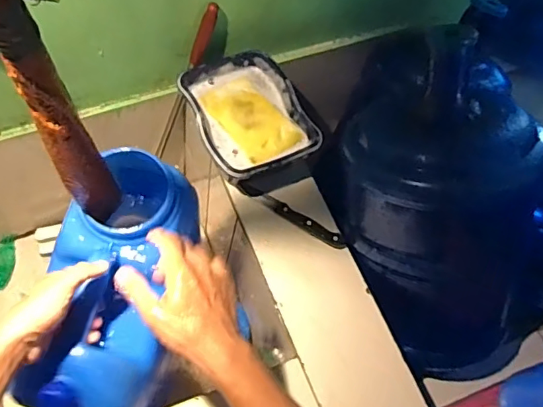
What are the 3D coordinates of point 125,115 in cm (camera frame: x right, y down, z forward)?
(-25.6, -15.4, 85.3)

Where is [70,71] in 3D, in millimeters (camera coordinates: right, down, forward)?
(-301, -197, 714)

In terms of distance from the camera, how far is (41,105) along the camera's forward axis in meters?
0.378

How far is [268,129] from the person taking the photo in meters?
0.758

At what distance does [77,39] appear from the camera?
67.2 centimetres

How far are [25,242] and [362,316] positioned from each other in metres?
0.754

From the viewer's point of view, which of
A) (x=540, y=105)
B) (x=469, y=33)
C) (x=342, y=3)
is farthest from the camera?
(x=540, y=105)

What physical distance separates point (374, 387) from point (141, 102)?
57.0 centimetres

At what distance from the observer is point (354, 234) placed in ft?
2.514

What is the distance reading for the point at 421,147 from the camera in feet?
2.187

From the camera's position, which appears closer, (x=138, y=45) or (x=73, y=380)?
(x=73, y=380)

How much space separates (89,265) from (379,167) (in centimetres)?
38.3

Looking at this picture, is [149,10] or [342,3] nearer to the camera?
[149,10]

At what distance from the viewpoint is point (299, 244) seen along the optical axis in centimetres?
75.2

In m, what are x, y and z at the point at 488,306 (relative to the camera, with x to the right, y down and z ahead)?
(0.306, 0.146, 0.770)

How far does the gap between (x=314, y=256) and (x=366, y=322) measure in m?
0.113

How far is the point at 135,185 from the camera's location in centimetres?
67.7

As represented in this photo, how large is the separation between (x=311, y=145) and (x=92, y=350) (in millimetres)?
408

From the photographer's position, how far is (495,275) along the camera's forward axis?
2.438 feet

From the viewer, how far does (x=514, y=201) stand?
67.5 cm

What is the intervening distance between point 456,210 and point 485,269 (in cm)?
11.7

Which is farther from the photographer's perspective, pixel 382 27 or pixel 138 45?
pixel 382 27

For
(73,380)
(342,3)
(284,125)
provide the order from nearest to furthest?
(73,380), (284,125), (342,3)
